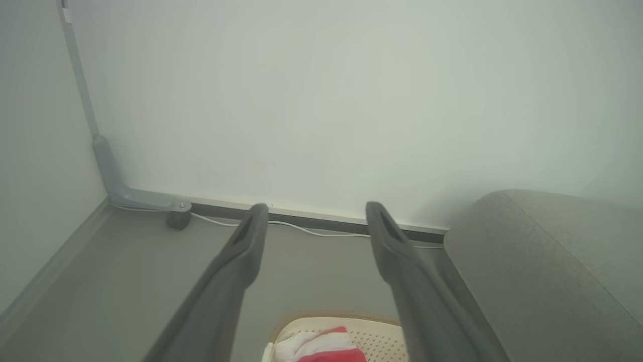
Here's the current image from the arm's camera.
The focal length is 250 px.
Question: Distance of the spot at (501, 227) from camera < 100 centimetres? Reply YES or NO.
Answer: YES.

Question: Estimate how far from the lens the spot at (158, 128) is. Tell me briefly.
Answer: Depth: 59.2 centimetres.

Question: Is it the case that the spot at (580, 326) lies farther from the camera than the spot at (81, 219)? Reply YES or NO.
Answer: NO.

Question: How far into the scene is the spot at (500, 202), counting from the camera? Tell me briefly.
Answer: Looks like 58.8 centimetres.

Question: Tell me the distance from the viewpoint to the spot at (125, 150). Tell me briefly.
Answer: That's 62.1 centimetres.

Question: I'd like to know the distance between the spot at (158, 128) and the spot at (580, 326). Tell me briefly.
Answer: About 93.0 centimetres, straight-line.

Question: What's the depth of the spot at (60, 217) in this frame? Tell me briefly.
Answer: Close to 48.7 centimetres.

